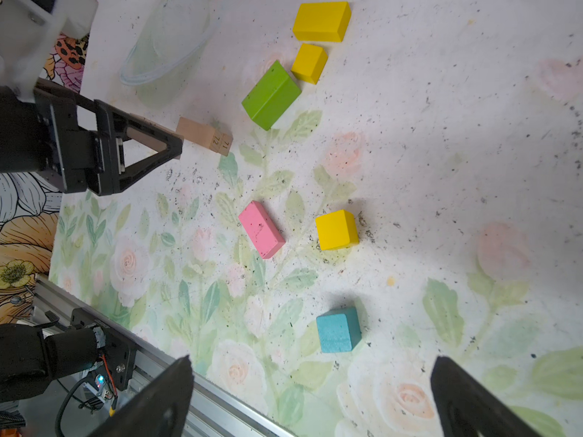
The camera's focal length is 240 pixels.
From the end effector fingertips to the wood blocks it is 20 cm.
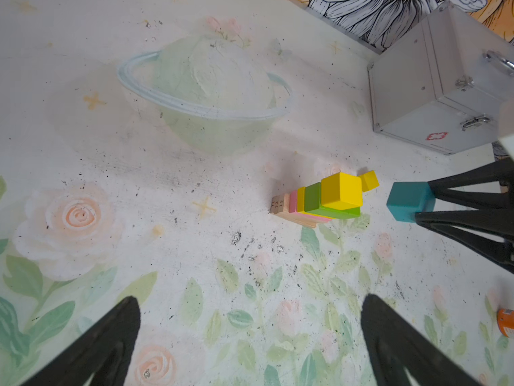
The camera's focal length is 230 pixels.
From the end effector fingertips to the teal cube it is 21 cm.
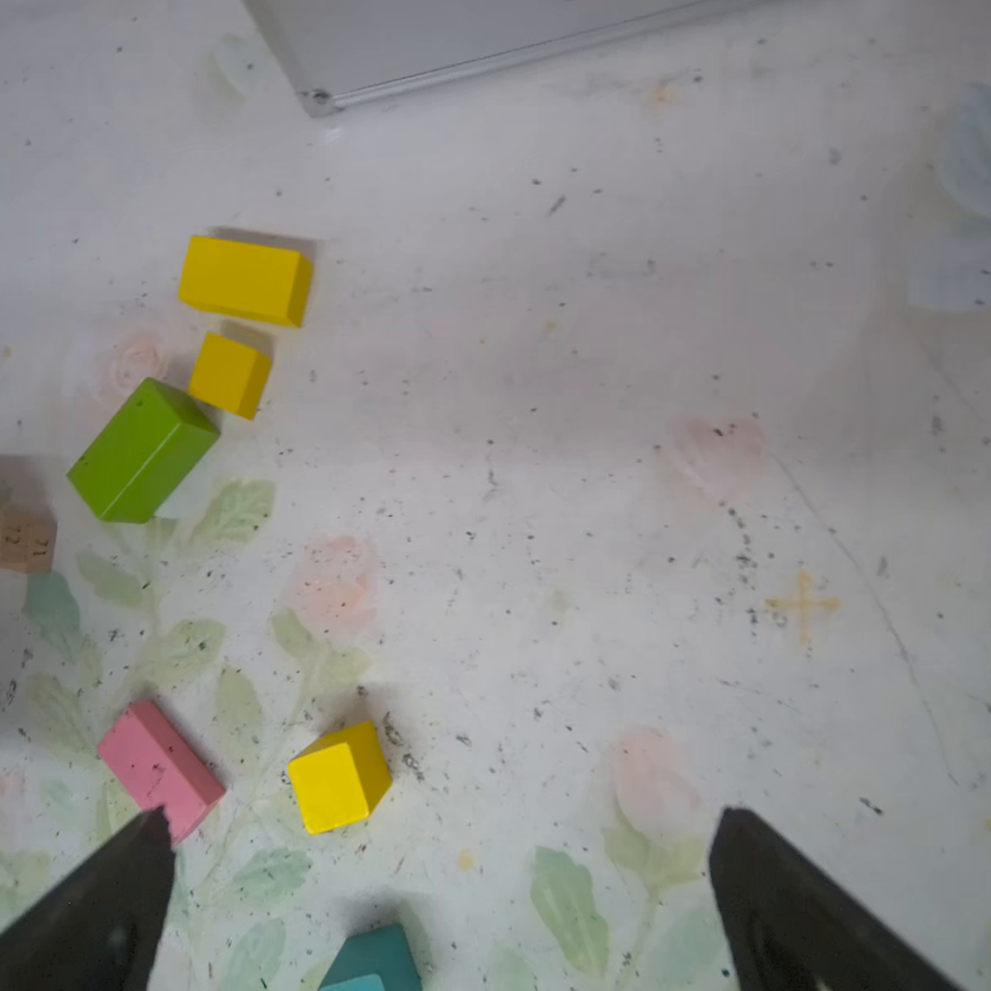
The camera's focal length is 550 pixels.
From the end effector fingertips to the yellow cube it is 23 cm.
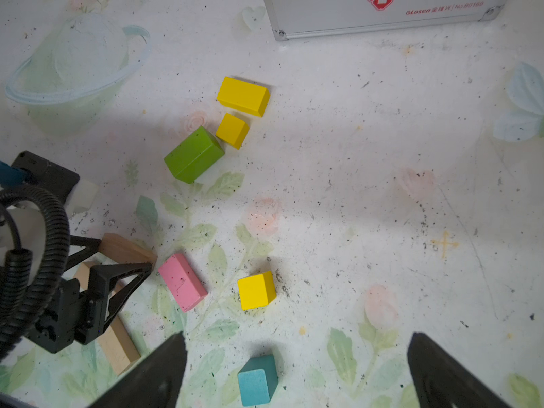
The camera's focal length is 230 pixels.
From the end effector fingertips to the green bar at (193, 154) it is 24 cm.
